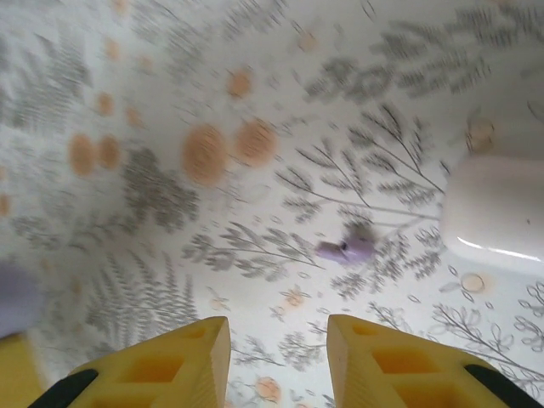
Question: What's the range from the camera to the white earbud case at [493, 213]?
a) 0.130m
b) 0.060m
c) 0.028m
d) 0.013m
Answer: a

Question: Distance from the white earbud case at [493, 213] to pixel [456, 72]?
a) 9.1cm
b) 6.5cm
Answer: b

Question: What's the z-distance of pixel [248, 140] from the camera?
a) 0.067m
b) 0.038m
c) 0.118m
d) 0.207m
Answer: d

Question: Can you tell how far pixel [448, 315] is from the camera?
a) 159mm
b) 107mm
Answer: a

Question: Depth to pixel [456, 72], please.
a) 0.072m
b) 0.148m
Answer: b

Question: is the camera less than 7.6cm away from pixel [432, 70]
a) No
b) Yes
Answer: a

